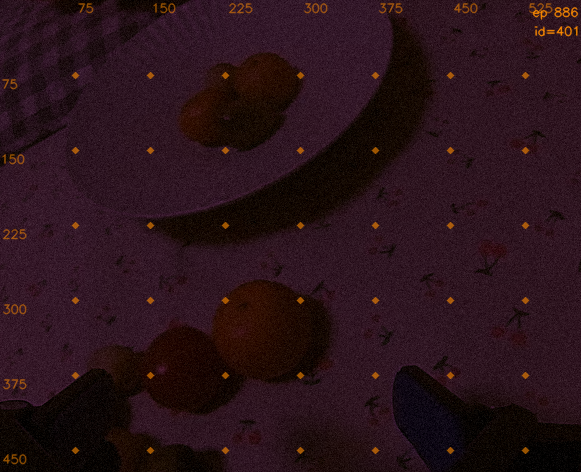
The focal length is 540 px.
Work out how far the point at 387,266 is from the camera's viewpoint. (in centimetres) 23.3 centimeters
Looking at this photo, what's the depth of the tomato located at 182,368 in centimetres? 21.7 centimeters
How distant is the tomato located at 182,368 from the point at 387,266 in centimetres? 9.7 centimeters
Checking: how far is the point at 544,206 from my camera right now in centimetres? 21.9 centimeters
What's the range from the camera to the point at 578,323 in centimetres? 18.4 centimeters
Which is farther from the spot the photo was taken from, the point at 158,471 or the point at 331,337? the point at 331,337
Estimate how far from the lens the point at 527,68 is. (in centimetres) 27.0 centimeters
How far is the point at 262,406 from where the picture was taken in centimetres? 21.9 centimeters
